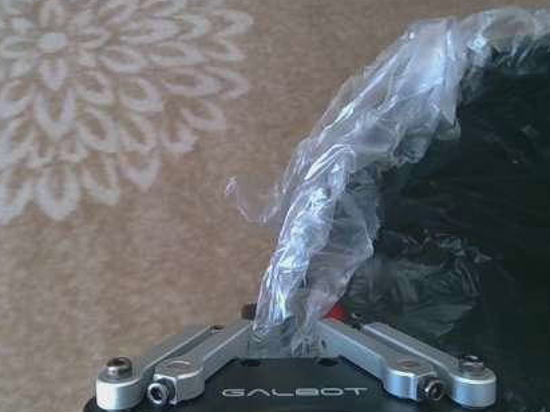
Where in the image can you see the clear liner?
[355,212]

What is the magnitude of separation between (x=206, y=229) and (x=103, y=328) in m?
0.128

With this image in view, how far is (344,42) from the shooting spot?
2.042ft

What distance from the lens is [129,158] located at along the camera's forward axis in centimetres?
52.3

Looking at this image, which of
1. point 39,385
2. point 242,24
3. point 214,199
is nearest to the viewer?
point 39,385

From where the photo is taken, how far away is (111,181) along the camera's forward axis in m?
0.510

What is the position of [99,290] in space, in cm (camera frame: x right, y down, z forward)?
(-15.6, 7.5, 46.2)

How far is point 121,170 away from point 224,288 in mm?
158

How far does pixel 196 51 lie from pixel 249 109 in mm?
99

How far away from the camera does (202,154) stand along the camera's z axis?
0.534 m

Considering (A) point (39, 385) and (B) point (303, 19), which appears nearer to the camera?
(A) point (39, 385)

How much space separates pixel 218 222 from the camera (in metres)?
0.504

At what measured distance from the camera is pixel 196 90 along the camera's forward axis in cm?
56.9

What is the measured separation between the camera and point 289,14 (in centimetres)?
63.2

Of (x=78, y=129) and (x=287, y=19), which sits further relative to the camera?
(x=287, y=19)

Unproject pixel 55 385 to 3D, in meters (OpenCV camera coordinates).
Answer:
(-0.179, 0.147, 0.424)

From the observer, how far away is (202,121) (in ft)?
1.811

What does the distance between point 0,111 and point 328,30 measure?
380 mm
